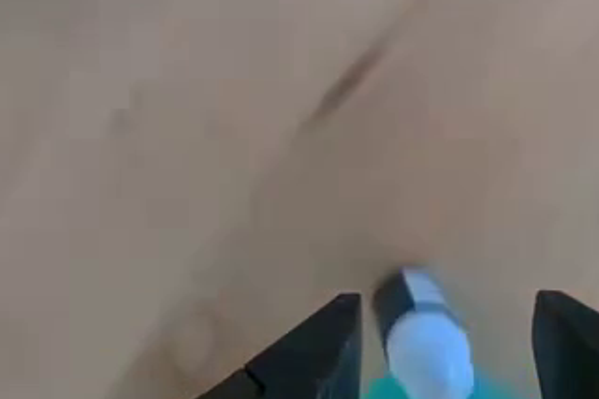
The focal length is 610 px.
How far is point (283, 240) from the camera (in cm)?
14.8
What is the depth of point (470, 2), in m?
0.140
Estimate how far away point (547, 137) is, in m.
0.152
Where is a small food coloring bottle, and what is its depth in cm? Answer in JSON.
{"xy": [423, 366], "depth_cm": 12.8}
